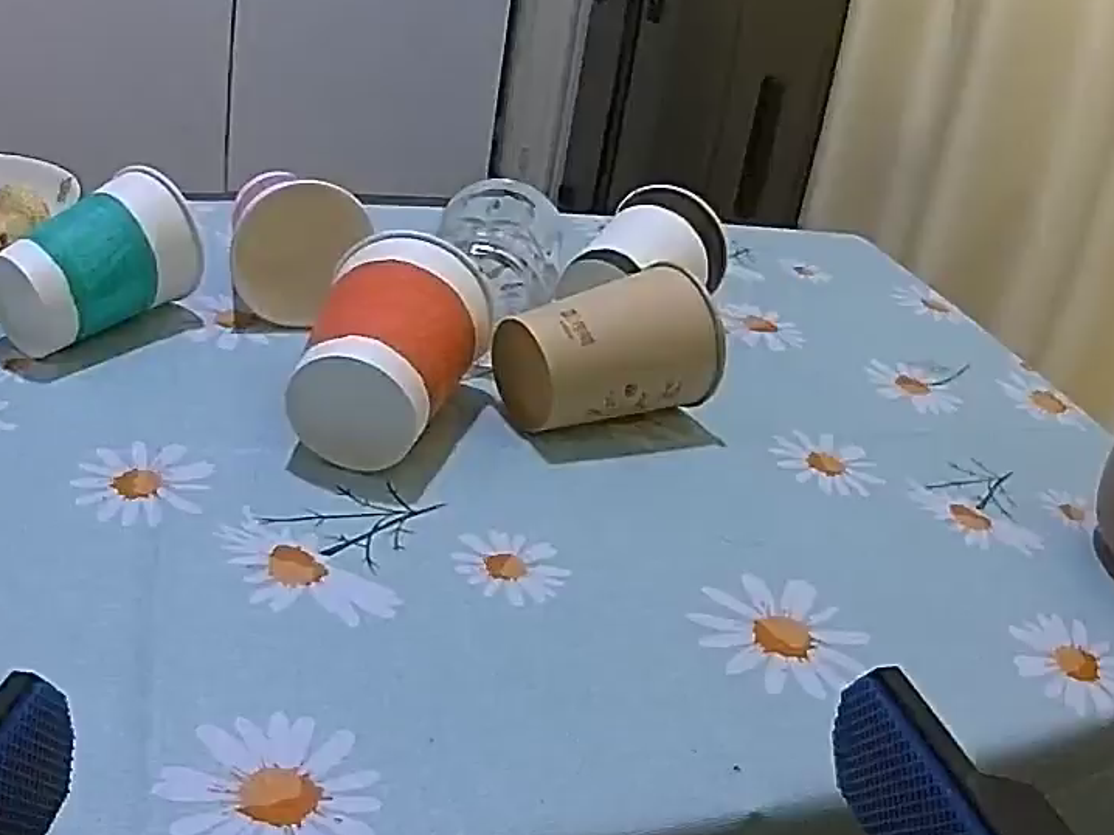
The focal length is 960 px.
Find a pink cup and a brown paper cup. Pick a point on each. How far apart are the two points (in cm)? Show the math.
Pink cup: pixel (298, 249), depth ≈ 46.9 cm
Brown paper cup: pixel (610, 346), depth ≈ 40.4 cm
Gap across the image ≈ 15.4 cm
Depth gap = 46.9 - 40.4 = 6.5 cm
Total distance = √(gap across the image² + depth gap²) = √(15.4² + 6.5²) = 16.7 cm
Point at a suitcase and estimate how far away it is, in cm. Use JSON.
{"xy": [726, 76], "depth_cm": 128.9}
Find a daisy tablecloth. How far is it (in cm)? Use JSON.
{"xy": [455, 620], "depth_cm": 31.6}
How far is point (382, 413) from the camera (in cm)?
36.3
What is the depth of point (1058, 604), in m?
0.35
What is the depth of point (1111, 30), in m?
0.91
